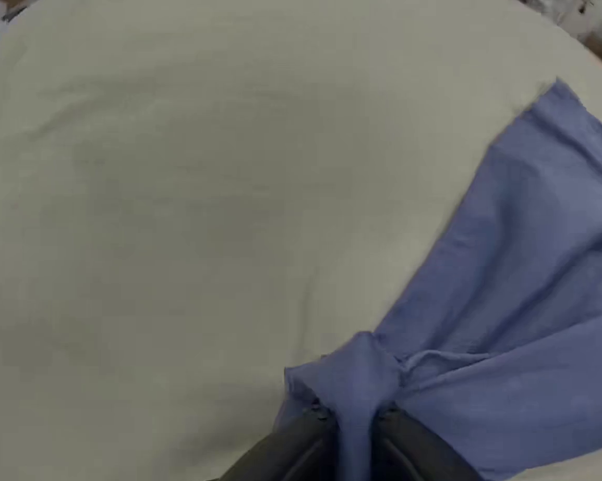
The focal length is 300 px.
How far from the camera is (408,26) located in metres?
0.250

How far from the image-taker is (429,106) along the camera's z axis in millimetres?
193

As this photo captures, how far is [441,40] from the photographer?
9.73 inches

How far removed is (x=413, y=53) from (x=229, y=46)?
157 mm

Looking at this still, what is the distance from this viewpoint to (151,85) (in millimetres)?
178

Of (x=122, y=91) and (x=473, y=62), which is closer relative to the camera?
(x=122, y=91)

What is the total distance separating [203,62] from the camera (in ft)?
0.619

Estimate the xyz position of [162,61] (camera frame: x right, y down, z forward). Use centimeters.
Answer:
(-11.0, -13.7, 18.9)

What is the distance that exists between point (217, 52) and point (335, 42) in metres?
0.094

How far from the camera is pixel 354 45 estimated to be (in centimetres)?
21.3

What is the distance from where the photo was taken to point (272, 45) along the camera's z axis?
0.665 feet

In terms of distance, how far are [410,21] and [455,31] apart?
0.065 metres

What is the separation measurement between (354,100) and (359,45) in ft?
0.255

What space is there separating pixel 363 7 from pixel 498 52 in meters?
0.175

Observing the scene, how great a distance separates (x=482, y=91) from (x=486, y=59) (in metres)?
0.088

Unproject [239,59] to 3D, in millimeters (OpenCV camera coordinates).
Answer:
(-50, -132, 192)

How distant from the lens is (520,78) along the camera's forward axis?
242 mm

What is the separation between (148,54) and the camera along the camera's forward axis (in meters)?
0.193

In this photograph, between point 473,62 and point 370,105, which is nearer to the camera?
point 370,105

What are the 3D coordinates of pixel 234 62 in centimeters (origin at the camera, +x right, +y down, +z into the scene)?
(-5.2, -12.8, 19.0)
